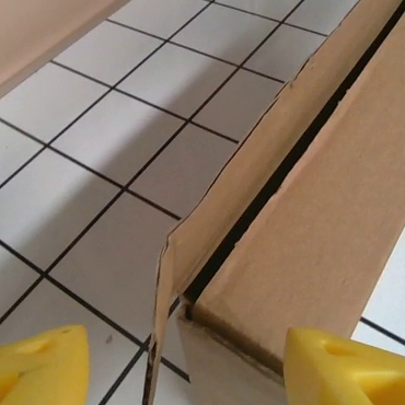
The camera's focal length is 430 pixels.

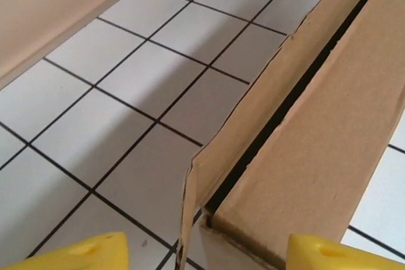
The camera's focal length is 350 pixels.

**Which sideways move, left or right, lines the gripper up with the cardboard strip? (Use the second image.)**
right

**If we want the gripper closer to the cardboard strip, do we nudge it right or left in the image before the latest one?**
right

